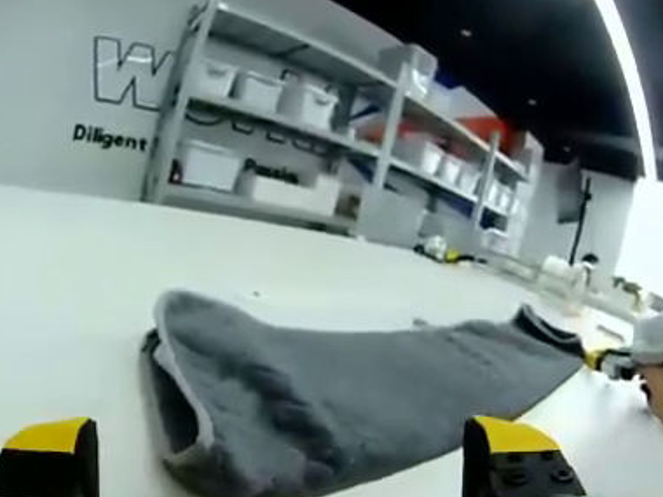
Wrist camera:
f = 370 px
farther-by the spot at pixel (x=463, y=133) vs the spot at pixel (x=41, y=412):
3.19 m
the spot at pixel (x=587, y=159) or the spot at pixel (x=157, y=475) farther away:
The spot at pixel (x=587, y=159)
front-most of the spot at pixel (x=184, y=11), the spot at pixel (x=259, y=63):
The spot at pixel (x=184, y=11)
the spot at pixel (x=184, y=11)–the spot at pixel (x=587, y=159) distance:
6.04 m
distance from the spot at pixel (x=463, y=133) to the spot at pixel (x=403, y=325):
3.31 m
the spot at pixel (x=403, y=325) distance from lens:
0.48 m
